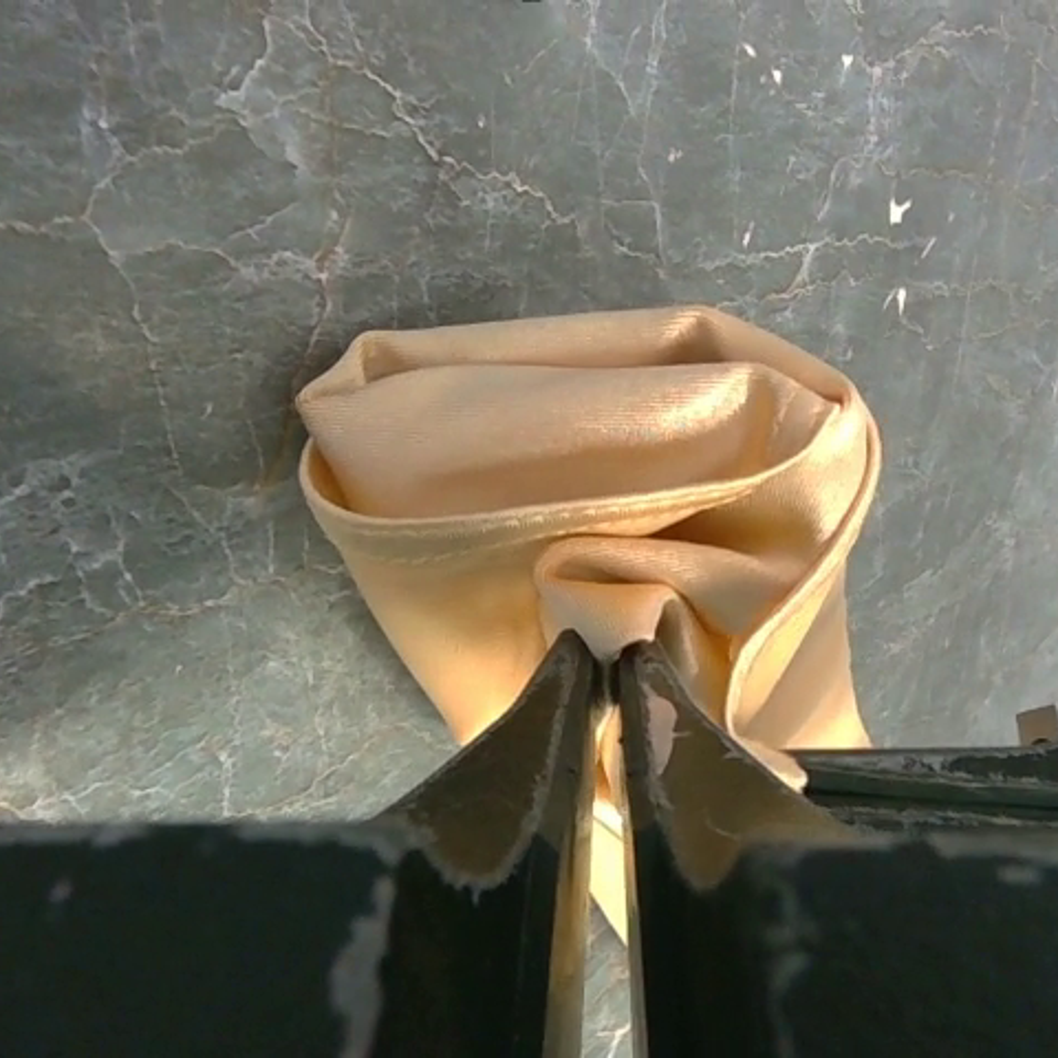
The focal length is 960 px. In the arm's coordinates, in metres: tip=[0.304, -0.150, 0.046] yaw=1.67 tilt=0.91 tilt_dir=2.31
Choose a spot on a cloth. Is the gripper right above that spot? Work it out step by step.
Cloth: pixel (598, 472)
Spot straight below the gripper: (453, 579)
Offset right in the image ≈ 0.000 m
Offset up in the image ≈ 0.029 m
Image right, in the arm's axes = (cos(yaw), sin(yaw)) = (cos(1.67), sin(1.67)) = (-0.099, 0.995)
Image up, in the arm's axes = (-sin(yaw), cos(yaw)) = (-0.995, -0.099)
Move = offset right · image right + offset up · image up = 0.000 · (-0.099, 0.995) + 0.029 · (-0.995, -0.099) = (-0.029, -0.003) m
Goal = tip + move = (0.304, -0.150) + (-0.029, -0.003) = (0.275, -0.153) m
Distance to move = √((-0.029)² + (-0.003)²) = 0.029 m
Lined up (within 0.02 m)? 0.029 ≥ 0.02, so no
